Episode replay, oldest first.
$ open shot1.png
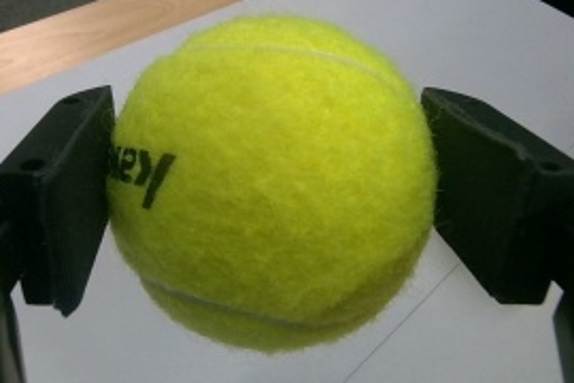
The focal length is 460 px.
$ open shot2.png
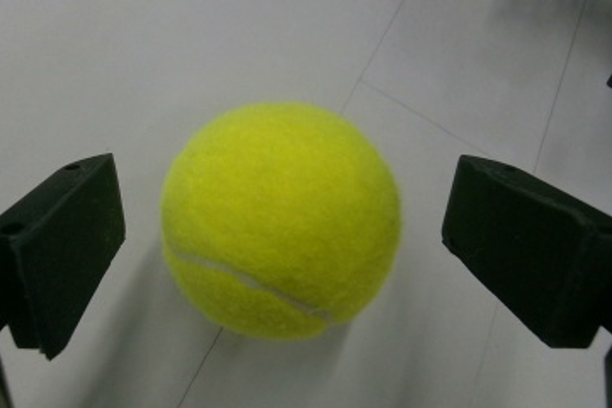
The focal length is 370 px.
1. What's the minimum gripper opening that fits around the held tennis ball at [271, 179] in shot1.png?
About 2.6in.
